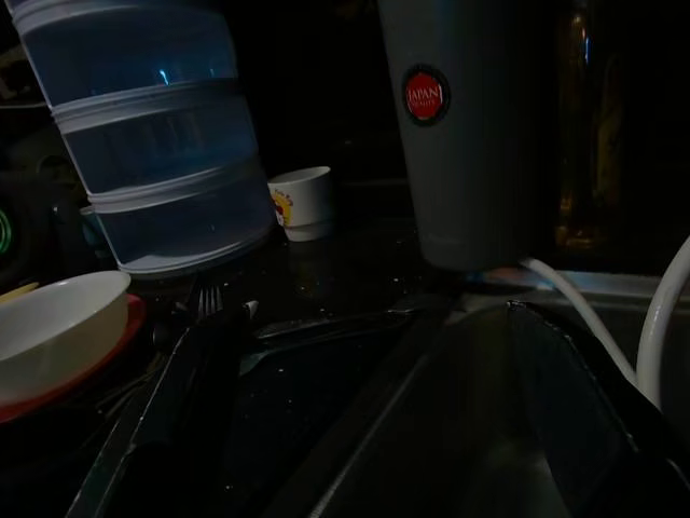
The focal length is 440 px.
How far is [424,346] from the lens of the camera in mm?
336

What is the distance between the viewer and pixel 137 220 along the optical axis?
1.796 ft

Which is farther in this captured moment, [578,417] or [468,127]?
[468,127]

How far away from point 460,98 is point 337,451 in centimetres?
26.0

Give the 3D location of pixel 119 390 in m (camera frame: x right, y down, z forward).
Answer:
(-0.165, 0.104, 0.311)

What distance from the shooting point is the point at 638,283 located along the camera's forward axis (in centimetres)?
34.3

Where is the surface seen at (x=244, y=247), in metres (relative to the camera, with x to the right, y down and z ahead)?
(-0.130, 0.000, 0.557)

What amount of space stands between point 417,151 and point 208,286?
0.260m

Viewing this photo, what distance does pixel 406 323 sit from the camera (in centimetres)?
33.9

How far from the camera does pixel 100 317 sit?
314 mm

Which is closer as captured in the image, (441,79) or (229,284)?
(441,79)

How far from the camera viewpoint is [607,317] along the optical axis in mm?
347

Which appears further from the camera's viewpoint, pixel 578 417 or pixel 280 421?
pixel 280 421

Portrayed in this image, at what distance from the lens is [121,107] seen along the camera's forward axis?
1.524 feet

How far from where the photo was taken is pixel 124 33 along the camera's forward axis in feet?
1.518

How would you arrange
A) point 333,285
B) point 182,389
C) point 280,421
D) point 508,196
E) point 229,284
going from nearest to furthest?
1. point 182,389
2. point 280,421
3. point 508,196
4. point 333,285
5. point 229,284

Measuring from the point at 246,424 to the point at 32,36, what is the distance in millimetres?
465

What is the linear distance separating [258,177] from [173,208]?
11.6 centimetres

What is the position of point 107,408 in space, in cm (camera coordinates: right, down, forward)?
(-16.3, 11.1, 29.3)

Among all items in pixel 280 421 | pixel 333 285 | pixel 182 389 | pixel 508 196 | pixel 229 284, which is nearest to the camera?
pixel 182 389

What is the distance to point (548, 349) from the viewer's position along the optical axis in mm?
86

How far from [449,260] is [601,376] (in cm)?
32.2

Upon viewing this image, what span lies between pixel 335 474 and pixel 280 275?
0.257m
